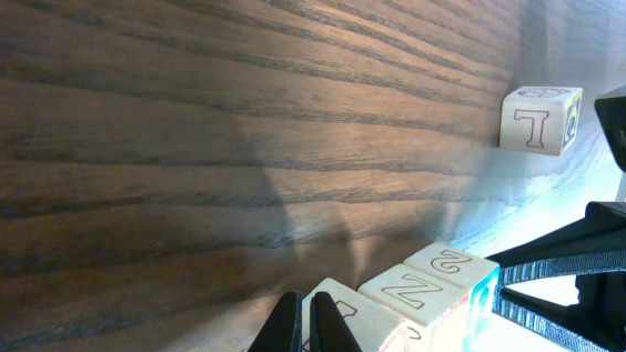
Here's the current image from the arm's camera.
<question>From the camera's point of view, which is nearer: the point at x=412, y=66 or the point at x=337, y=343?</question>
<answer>point at x=337, y=343</answer>
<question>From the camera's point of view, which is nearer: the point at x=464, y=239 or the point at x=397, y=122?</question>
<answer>point at x=397, y=122</answer>
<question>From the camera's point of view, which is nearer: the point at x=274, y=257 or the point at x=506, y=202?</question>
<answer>point at x=274, y=257</answer>
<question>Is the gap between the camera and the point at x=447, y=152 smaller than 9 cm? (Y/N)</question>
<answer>N</answer>
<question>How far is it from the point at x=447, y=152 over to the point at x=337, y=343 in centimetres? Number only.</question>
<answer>12.4</answer>
